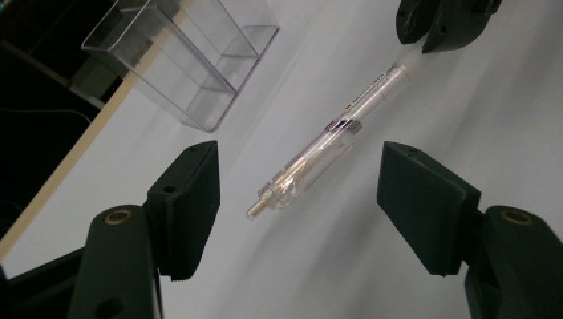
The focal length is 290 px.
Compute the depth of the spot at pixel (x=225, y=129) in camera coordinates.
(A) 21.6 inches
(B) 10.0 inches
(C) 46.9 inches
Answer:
(B) 10.0 inches
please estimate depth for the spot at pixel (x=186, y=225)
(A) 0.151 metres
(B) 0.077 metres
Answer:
(B) 0.077 metres
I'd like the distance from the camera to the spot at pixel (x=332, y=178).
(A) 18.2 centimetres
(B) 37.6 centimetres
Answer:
(A) 18.2 centimetres
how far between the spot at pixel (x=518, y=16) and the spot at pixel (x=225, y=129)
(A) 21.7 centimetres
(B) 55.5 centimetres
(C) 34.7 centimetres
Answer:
(A) 21.7 centimetres
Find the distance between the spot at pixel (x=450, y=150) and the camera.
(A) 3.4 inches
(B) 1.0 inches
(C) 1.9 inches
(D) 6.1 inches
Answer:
(D) 6.1 inches
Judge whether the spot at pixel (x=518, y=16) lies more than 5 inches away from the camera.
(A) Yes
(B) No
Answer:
(A) Yes
